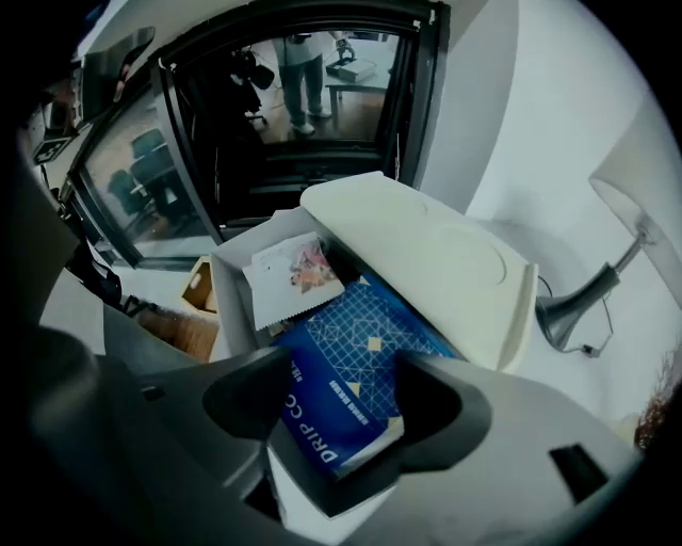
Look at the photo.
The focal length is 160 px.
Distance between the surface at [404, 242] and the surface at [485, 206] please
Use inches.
13.4 inches
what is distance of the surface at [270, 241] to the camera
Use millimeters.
194 millimeters
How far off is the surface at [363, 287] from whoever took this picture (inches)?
5.3 inches
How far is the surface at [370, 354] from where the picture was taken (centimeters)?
10.5 centimeters
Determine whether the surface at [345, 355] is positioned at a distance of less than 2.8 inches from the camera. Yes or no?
no
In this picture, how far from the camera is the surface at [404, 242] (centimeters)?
13.6 centimeters
